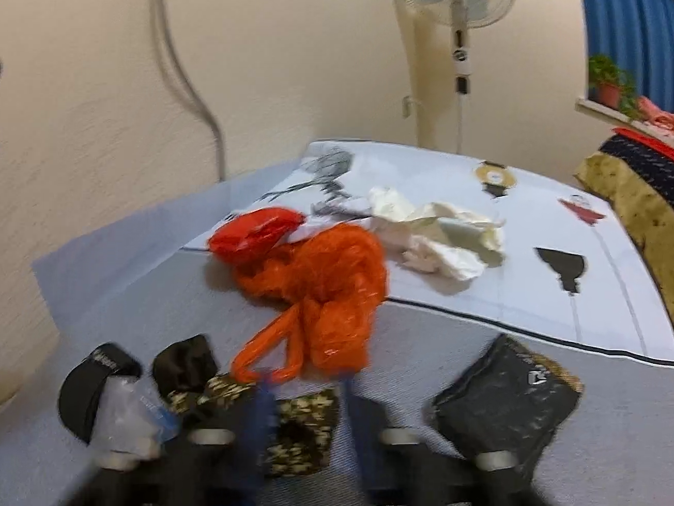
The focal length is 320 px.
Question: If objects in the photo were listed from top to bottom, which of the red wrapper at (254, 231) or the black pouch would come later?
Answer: the black pouch

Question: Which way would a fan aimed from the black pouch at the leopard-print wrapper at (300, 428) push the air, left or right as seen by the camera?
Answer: left

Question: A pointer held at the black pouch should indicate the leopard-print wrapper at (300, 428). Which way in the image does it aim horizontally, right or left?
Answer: left

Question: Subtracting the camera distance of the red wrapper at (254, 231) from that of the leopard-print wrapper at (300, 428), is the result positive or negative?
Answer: negative

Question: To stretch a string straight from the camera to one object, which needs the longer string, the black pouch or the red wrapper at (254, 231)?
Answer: the red wrapper

